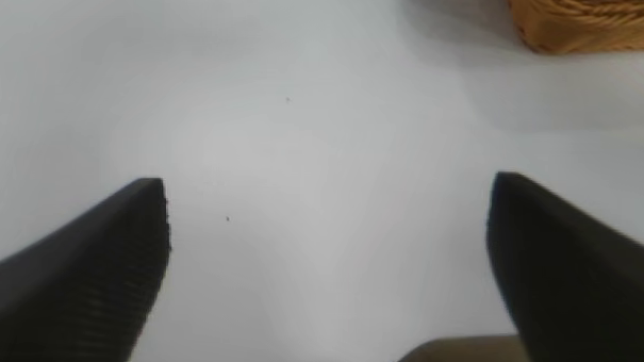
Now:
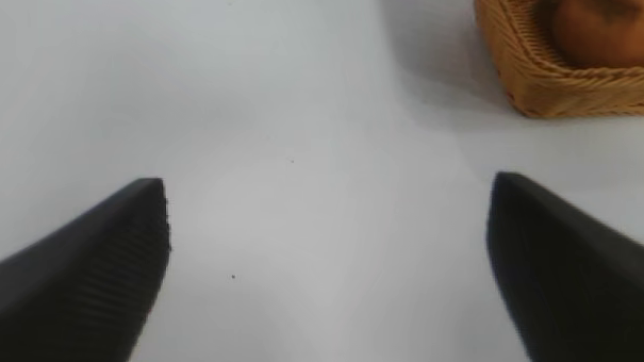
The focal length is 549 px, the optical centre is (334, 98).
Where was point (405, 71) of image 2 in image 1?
[409, 1]
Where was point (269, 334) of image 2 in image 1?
[266, 277]
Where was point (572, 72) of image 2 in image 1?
[592, 9]
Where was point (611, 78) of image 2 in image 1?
[634, 15]
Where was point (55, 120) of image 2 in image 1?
[37, 53]
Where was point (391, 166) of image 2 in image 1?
[392, 105]
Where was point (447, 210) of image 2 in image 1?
[449, 151]
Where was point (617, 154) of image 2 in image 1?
[630, 93]
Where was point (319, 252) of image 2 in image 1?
[317, 195]
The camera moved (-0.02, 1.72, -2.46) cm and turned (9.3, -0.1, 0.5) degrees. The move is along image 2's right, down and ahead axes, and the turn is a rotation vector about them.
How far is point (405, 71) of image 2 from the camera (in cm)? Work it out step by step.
Same point in image 1: (409, 1)
Lens distortion: small
With the camera's turn undone = (409, 1) rotated by (-9.3, 0.1, -0.5) degrees = (408, 90)
Shift in y = 90 - 71 = 19 px
Pixels from centre = 90 - 98 = -8 px
Depth = (focal length * move down - pixels from centre * move ahead) / shift = (549 * 1.72 - (-8) * (-2.46)) / 19 = (944.28 - 19.68) / 19 = 924.6 / 19 = 48.7 cm
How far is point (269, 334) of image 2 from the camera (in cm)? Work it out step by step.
Same point in image 1: (266, 277)
Lens distortion: small
With the camera's turn undone = (266, 277) rotated by (-9.3, 0.1, -0.5) degrees = (264, 383)
Shift in y = 383 - 334 = 49 px
Pixels from centre = 383 - 98 = 285 px
Depth = (focal length * move down - pixels from centre * move ahead) / shift = (549 * 1.72 - 285 * (-2.46)) / 49 = (944.28 - (-701.1)) / 49 = 1645.38 / 49 = 33.6 cm
